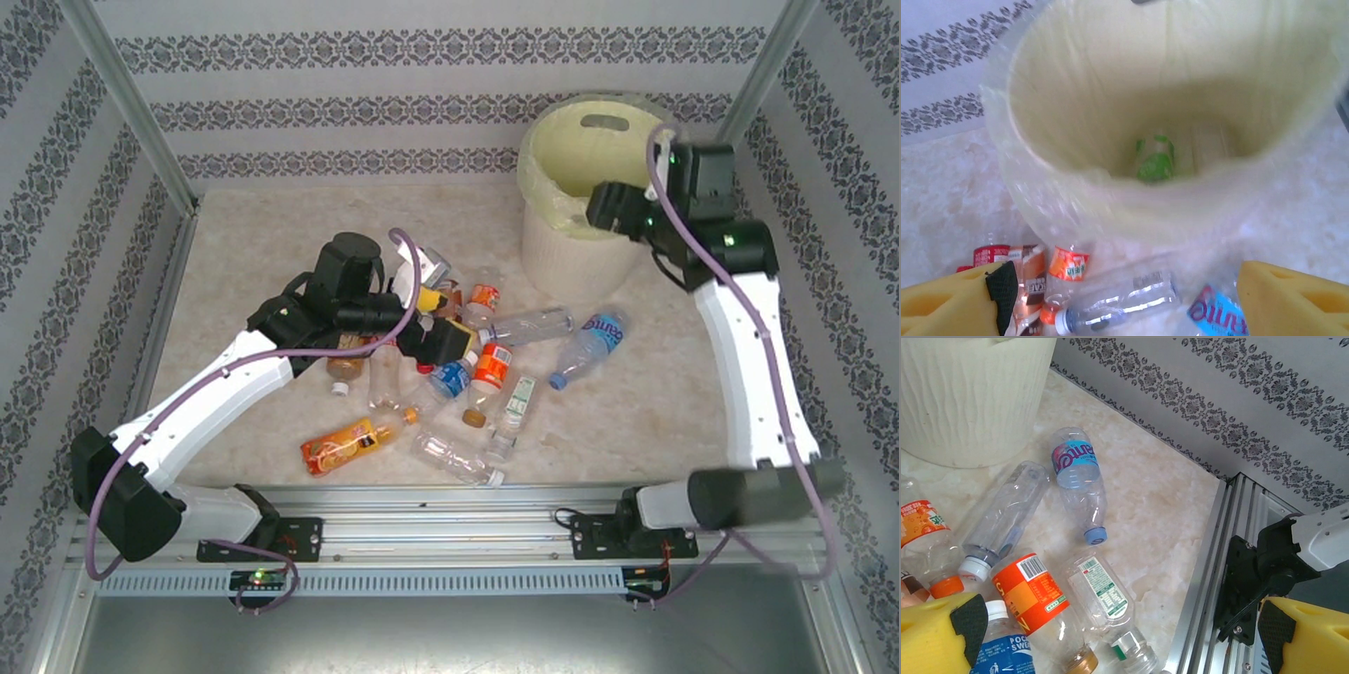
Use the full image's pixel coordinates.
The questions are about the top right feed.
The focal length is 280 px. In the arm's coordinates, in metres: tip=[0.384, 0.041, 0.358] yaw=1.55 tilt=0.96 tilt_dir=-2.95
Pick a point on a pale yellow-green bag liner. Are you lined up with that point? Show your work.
Pale yellow-green bag liner: at (1111, 105)
Where the gripper would land if lowered straight down: (1192, 303)
Offset right in the picture ~ -0.080 m
Offset up in the picture ~ 0.257 m
Picture right, in the arm's axes = (cos(yaw), sin(yaw)) = (cos(1.55), sin(1.55)) = (0.021, 1.000)
Picture up, in the arm's axes = (-sin(yaw), cos(yaw)) = (-1.000, 0.021)
Move = offset right * picture right + offset up * picture up = -0.080 * (0.021, 1.000) + 0.257 * (-1.000, 0.021) = (-0.259, -0.075) m
Goal = tip + move = (0.384, 0.041) + (-0.259, -0.075) = (0.125, -0.034) m
Length of the move = sqrt((-0.259)**2 + (-0.075)**2) = 0.270 m
Lined up (within 0.02 m)? 0.270 >= 0.02, so no
